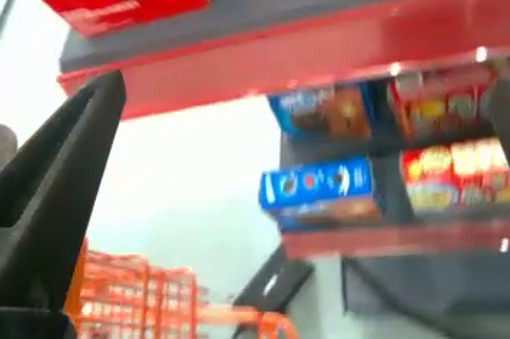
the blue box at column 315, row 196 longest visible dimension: 14.2 centimetres
